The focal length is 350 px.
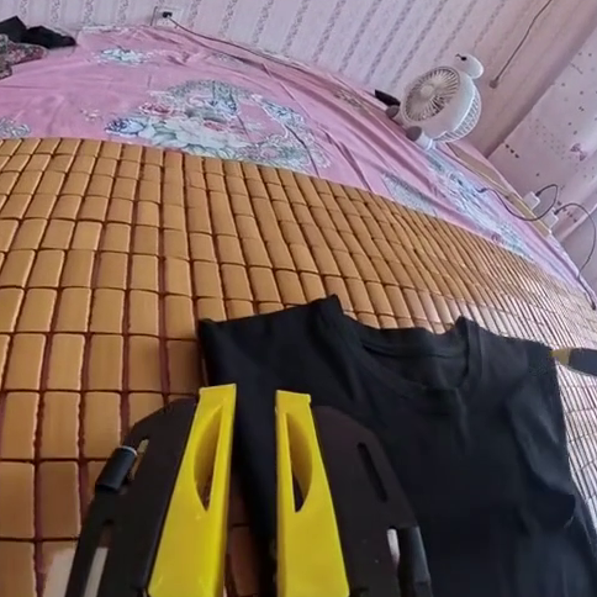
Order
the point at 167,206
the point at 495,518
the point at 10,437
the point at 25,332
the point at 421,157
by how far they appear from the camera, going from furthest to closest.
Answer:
1. the point at 421,157
2. the point at 167,206
3. the point at 495,518
4. the point at 25,332
5. the point at 10,437

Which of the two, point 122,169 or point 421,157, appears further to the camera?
point 421,157

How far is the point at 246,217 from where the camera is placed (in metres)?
0.417

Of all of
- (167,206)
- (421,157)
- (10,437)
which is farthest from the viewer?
(421,157)

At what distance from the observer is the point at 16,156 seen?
0.344m

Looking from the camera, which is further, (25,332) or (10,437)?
(25,332)

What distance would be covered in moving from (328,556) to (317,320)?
0.898 ft

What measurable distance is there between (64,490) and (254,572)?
0.132 metres

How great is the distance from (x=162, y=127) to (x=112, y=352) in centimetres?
44.3

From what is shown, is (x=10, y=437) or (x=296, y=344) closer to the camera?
(x=10, y=437)

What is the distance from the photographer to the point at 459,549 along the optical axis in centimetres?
23.5

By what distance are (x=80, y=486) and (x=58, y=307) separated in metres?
0.144

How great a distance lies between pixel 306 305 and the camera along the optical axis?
1.123ft

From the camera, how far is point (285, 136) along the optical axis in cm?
66.8

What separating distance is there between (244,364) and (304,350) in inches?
2.30

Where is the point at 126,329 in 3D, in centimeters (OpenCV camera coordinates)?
(-13.3, 2.0, 24.8)

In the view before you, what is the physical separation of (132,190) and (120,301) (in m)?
0.176

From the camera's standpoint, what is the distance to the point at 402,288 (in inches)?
17.90

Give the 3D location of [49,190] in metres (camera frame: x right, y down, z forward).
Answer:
(-0.265, -0.136, 0.321)

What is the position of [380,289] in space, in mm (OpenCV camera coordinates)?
(100, -13, 427)

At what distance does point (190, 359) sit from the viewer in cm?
25.6

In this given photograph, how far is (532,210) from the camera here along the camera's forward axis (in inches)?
51.20

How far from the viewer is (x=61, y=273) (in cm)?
25.9
